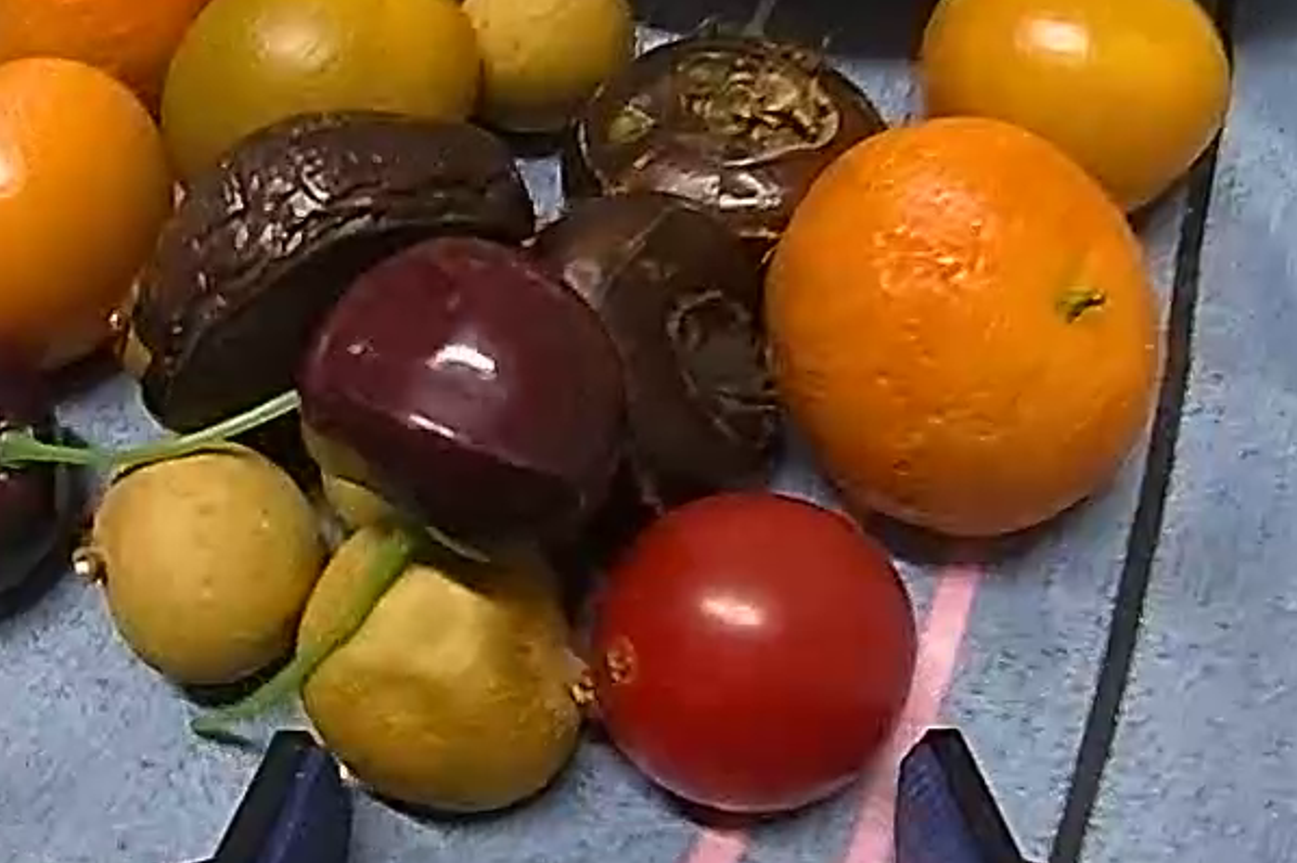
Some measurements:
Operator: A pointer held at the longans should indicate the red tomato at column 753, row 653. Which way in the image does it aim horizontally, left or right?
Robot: right
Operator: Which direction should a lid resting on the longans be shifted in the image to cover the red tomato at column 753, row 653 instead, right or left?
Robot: right
